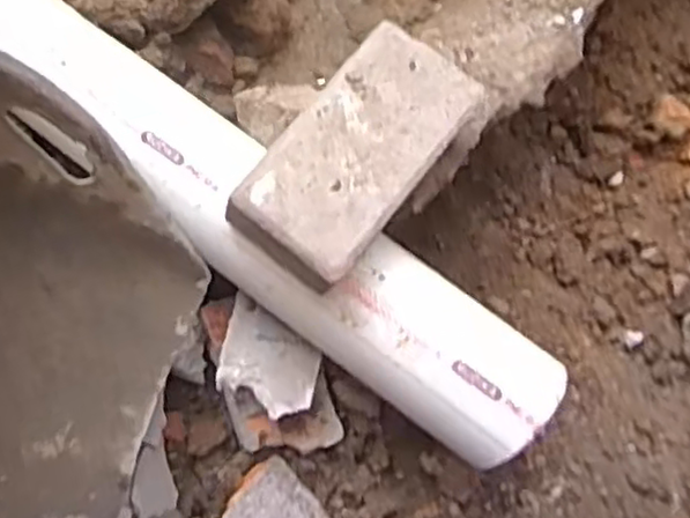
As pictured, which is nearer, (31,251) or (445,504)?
(31,251)

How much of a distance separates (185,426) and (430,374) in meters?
0.25

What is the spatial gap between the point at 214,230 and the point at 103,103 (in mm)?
147

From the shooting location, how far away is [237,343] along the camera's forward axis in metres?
0.72

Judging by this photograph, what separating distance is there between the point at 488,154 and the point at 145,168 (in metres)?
0.45

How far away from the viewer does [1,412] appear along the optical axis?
561mm

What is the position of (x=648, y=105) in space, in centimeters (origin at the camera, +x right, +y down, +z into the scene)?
(35.0, -18.6, 98.8)

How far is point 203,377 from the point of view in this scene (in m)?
0.78

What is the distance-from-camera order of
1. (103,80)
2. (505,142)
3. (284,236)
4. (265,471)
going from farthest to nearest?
1. (505,142)
2. (265,471)
3. (103,80)
4. (284,236)

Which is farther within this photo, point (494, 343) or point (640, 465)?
point (640, 465)

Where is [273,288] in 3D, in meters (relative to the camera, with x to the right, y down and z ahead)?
(-0.063, 0.024, 0.661)

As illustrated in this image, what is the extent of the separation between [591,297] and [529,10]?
31.8cm

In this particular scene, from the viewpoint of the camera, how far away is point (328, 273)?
1.950 ft

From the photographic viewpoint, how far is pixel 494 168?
36.96 inches

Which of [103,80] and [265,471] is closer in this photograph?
[103,80]

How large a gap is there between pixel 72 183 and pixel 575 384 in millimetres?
542

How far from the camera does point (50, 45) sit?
25.39 inches

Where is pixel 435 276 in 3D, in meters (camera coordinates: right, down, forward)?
(0.071, 0.012, 0.682)

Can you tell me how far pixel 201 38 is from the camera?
2.424ft

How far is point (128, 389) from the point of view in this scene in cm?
62.8

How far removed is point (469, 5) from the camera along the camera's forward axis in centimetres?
77.0

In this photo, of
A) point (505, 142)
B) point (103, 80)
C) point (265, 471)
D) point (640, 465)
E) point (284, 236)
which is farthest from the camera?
point (505, 142)

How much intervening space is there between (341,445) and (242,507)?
0.386 feet
